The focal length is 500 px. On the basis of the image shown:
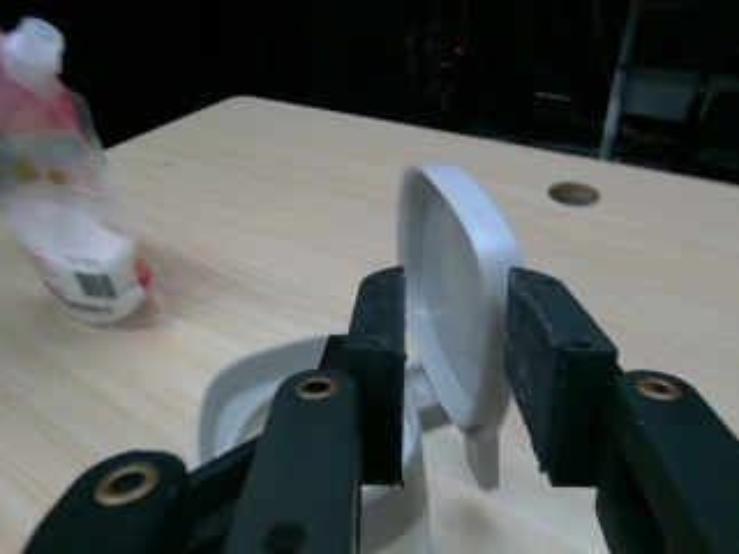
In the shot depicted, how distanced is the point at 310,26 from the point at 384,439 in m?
1.69

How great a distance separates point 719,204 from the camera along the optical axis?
17.32 inches

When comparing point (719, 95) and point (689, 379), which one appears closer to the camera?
point (689, 379)

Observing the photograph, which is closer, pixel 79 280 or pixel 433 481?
pixel 433 481

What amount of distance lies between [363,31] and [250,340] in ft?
4.73

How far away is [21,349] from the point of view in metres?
0.37

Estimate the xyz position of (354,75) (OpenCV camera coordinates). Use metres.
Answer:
(-0.046, -0.656, 1.634)

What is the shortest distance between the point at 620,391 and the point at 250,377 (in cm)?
15.8

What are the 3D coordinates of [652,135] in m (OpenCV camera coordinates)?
(1.067, -0.537, 1.800)

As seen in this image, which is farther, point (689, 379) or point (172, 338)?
point (172, 338)

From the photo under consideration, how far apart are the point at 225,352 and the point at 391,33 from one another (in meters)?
1.46

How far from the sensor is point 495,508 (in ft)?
0.81

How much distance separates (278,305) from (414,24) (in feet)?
5.23

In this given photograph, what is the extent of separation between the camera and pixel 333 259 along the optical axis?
42.6cm

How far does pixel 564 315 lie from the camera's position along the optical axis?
7.9cm

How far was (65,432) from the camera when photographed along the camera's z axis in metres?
0.31

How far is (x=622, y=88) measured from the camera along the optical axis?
1476 mm

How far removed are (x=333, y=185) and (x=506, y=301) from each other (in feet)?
1.46

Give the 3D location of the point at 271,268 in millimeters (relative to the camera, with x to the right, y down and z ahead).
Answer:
(-80, -7, 425)

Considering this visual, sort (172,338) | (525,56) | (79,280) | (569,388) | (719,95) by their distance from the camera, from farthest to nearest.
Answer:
(525,56), (719,95), (172,338), (79,280), (569,388)

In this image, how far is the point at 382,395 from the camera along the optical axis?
0.242 ft

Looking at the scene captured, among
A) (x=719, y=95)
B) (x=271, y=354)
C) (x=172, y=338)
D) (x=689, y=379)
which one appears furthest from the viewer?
(x=719, y=95)

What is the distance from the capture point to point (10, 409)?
13.06 inches
